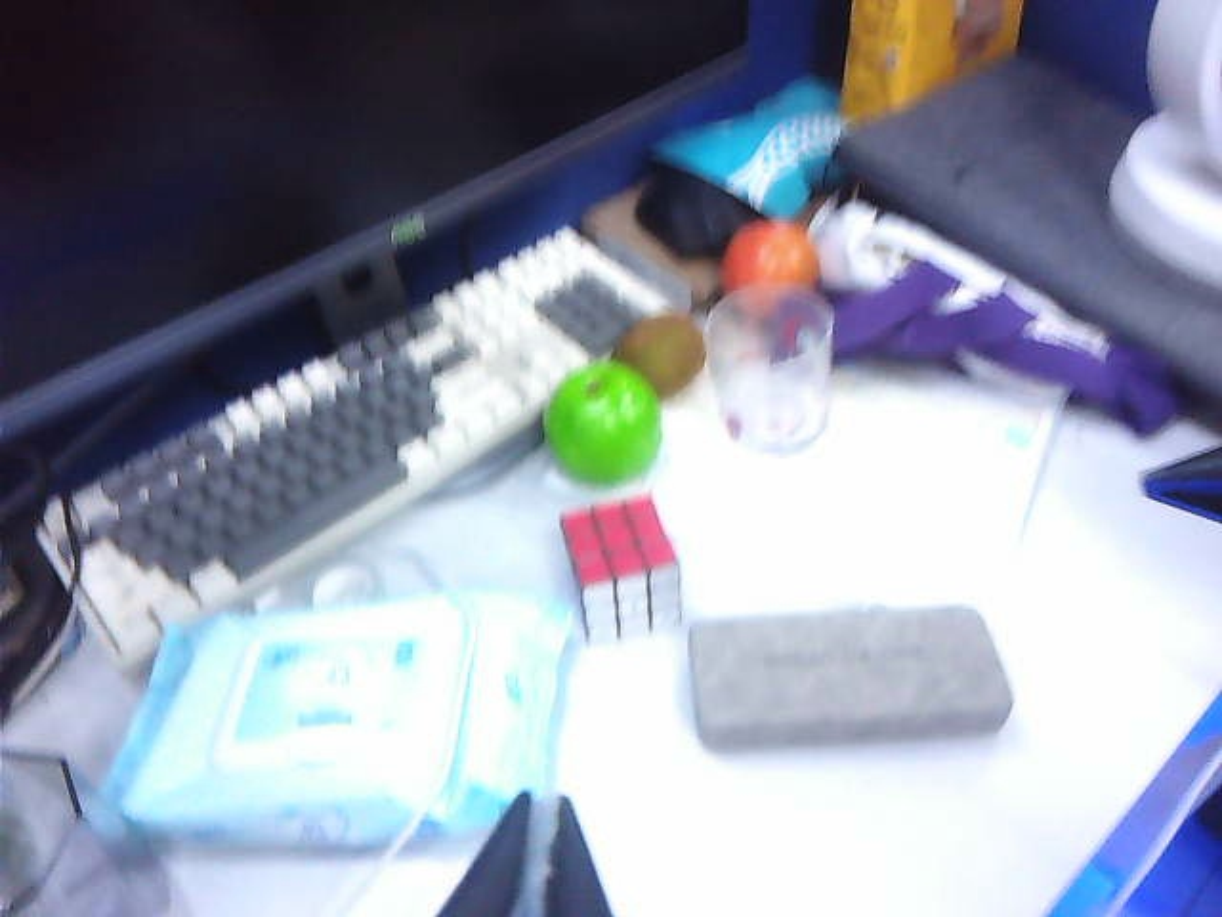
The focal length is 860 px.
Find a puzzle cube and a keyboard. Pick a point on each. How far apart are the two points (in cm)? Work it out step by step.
Puzzle cube: pixel (617, 543), depth ≈ 48.6 cm
Keyboard: pixel (197, 524), depth ≈ 54.0 cm
Offset in the image plane ≈ 26.1 cm
Depth offset = 54.0 − 48.6 = 5.4 cm
Straight-line distance = √(offset in the image plane² + depth offset²) = √(26.1² + 5.4²) = 26.7 cm
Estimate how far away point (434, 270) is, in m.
0.685
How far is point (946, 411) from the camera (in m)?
0.602
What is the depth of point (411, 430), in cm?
58.8
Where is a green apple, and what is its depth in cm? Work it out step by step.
Pixel: (604, 411)
Edge pixels: (552, 450), (658, 397)
Span in pixels = √((658 − 552)² + (450 − 397)²) = 119 px
Actual span ≈ 7.7 cm
Depth = focal length × actual span / span in pixels = 860 × 7.7 / 119 = 55.6 cm
